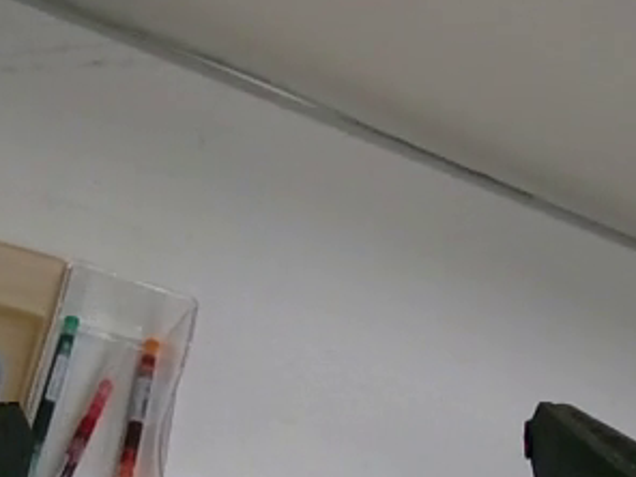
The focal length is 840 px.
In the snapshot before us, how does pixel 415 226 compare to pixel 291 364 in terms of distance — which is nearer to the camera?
pixel 291 364

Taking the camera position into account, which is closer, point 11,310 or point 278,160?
point 11,310

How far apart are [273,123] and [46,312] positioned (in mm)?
259

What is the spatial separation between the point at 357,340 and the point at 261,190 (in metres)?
0.138

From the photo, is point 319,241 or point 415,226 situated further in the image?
point 415,226

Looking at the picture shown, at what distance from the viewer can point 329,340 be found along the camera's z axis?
60.6 cm

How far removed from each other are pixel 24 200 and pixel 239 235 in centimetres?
15.2

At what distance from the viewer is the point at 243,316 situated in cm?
58.8

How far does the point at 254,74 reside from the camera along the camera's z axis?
2.358 ft

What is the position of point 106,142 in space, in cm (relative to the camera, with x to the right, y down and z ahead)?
(-15.4, -6.8, 62.1)

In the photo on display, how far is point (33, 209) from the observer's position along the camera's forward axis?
0.567 metres

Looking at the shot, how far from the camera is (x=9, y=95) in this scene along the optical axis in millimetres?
609

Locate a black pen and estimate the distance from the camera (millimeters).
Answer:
[50, 381], 504 millimeters

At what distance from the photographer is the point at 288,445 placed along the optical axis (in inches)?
21.58

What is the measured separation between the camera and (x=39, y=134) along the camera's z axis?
0.602 m

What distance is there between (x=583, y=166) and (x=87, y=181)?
42.8 centimetres

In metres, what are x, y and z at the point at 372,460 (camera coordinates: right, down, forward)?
(0.038, 0.153, 0.567)

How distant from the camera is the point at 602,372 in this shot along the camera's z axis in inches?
27.43

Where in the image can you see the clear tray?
(164, 327)
